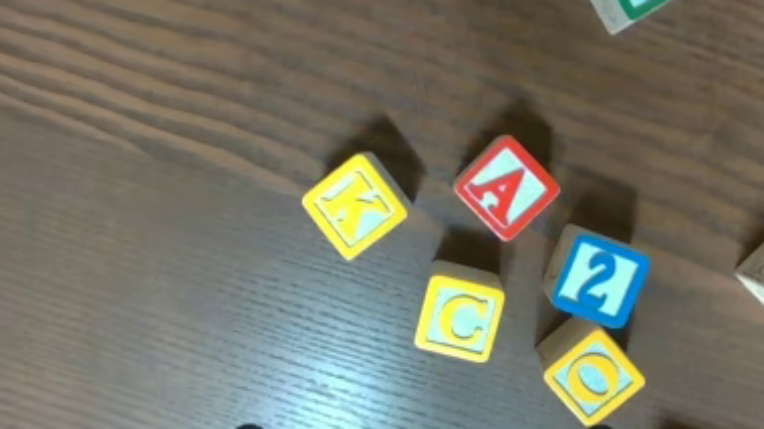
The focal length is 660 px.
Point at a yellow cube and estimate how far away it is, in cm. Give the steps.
Location: (355, 204)
Edge pixels: (321, 231), (390, 179)
Size in pixels = sqrt((390 - 321)^2 + (231 - 179)^2) = 86 px
Actual size: about 3.3 cm
Distance = focal length * actual size / size in pixels = 660 * 3.3 / 86 = 25.3 cm
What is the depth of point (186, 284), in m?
0.287
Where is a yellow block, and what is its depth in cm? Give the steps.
Location: (593, 375)
Edge pixels: (555, 333), (618, 406)
Size in pixels = sqrt((618 - 555)^2 + (406 - 333)^2) = 96 px
Actual size: about 3.7 cm
Distance = focal length * actual size / size in pixels = 660 * 3.7 / 96 = 25.4 cm
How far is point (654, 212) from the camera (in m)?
0.272
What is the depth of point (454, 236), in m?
0.278
